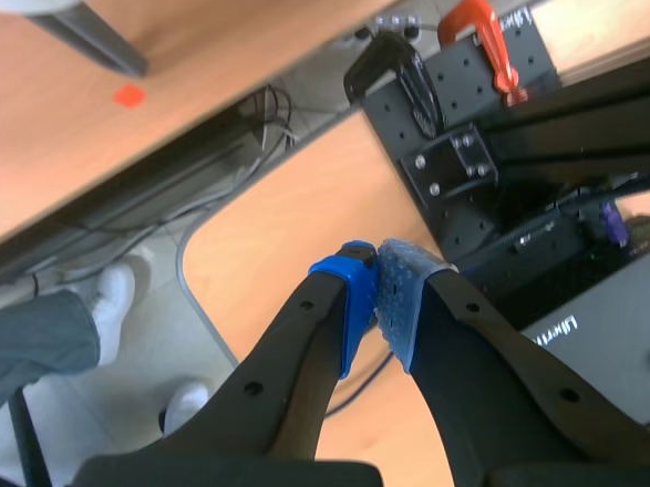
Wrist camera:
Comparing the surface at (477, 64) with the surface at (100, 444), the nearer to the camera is the surface at (477, 64).
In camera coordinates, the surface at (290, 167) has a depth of 42.5 cm.
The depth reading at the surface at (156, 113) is 42.3 cm.
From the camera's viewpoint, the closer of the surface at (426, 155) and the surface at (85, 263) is the surface at (426, 155).
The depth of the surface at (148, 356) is 119.5 cm.
